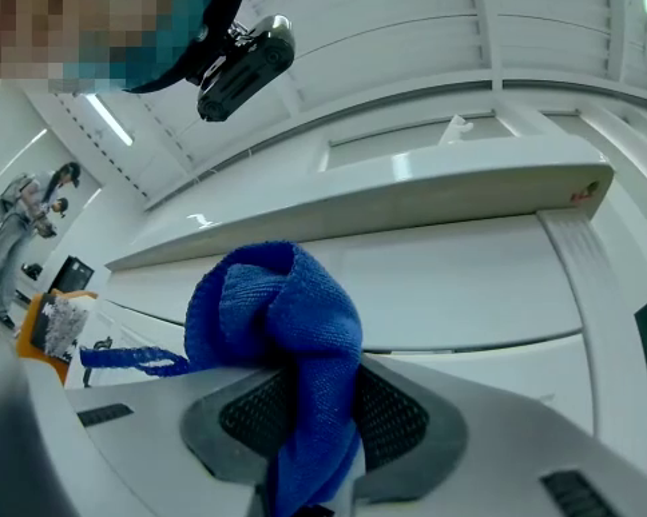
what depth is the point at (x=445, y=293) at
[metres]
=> 0.115 metres
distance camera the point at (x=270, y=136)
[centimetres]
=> 211.1 centimetres
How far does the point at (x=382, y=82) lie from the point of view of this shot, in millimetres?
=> 1557 millimetres
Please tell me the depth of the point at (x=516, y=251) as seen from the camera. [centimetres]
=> 10.7 centimetres
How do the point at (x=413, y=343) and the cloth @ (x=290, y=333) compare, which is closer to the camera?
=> the cloth @ (x=290, y=333)
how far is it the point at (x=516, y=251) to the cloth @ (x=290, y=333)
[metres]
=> 0.153 metres
